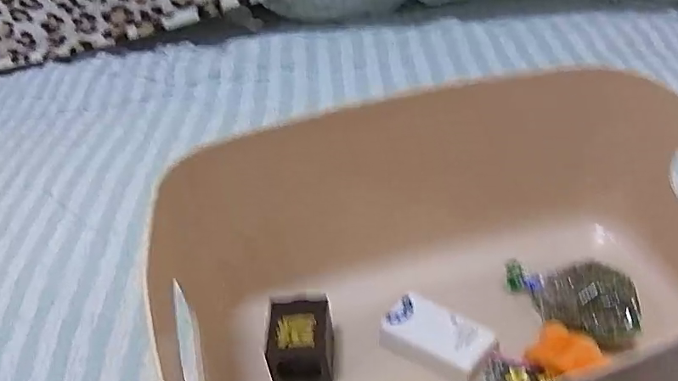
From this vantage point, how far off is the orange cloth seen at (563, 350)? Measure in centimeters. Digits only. 29.8
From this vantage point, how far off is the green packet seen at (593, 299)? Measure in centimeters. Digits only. 32.2
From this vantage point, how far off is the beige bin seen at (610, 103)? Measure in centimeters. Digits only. 34.1
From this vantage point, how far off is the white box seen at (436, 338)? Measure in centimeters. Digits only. 33.3
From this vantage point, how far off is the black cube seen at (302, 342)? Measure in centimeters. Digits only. 32.2
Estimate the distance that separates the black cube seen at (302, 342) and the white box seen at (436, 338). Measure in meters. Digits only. 0.072
